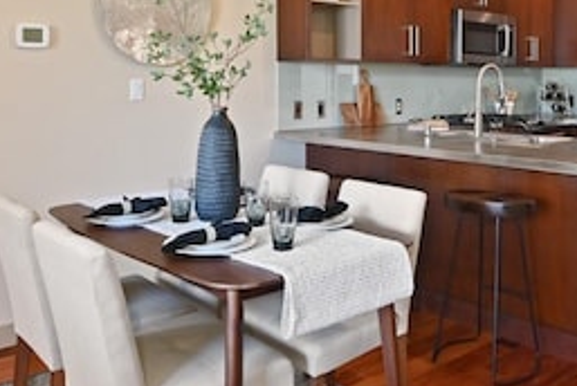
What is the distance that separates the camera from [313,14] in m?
4.17

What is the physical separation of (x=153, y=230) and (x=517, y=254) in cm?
178

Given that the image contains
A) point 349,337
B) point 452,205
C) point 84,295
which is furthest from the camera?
point 452,205

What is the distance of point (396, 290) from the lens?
207 centimetres

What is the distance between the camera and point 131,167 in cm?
368

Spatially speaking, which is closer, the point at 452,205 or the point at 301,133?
the point at 452,205

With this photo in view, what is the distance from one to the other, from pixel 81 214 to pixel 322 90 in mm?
2199

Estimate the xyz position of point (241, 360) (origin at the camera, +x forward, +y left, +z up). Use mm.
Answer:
(1838, 112, -413)

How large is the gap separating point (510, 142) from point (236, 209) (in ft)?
5.99

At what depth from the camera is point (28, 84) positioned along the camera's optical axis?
3262 millimetres

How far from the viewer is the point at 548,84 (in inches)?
243

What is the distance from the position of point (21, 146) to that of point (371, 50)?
2.09m

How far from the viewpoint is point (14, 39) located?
3.18 meters

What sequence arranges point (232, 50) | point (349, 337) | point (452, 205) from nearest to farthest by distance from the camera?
point (349, 337) < point (452, 205) < point (232, 50)

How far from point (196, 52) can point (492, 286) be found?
1.98m

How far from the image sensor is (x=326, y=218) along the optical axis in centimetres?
235

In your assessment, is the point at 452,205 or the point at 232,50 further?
the point at 232,50

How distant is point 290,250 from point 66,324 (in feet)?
2.04

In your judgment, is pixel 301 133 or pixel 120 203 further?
pixel 301 133

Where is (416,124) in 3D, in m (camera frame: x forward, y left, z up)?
(4.81, -0.93, 0.51)

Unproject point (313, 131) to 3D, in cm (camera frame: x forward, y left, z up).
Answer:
(421, -16, 40)

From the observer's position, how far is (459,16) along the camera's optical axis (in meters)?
4.69

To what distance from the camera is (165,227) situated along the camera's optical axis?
237 centimetres
